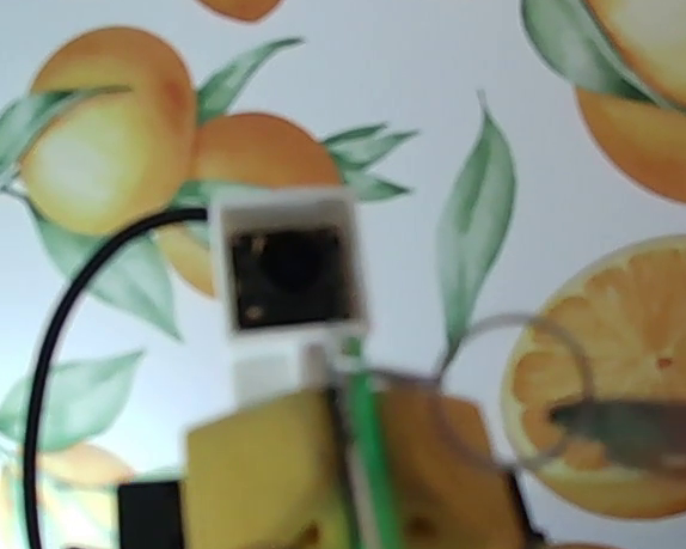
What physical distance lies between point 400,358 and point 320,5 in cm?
34.5

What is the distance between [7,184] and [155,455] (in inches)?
12.58

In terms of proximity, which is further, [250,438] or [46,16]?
[46,16]

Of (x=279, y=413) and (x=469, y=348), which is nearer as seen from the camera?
(x=279, y=413)

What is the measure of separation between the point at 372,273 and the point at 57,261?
1.058 ft

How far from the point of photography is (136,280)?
0.770 m

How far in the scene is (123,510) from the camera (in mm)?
173

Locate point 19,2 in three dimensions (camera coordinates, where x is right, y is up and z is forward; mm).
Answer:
(-364, 289, 791)

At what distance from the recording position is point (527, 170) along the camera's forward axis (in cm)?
72.2

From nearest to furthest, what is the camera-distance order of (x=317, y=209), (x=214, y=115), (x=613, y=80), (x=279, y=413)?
1. (x=279, y=413)
2. (x=317, y=209)
3. (x=613, y=80)
4. (x=214, y=115)

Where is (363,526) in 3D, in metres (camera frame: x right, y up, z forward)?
(0.002, -0.034, 0.104)

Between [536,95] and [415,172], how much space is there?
13.5cm

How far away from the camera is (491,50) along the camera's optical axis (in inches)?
28.57

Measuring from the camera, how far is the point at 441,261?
732 millimetres

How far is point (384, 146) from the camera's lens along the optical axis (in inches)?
29.08

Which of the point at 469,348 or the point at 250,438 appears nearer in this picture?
the point at 250,438

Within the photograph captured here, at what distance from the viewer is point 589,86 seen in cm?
71.4

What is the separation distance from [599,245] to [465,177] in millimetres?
140

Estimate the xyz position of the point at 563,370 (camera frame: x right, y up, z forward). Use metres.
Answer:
(0.202, -0.090, 0.717)

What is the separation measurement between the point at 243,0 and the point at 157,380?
0.383 metres

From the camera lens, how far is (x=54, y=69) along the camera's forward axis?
2.571 ft

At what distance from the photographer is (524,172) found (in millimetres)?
722

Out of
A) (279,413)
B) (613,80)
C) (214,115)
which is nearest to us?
(279,413)
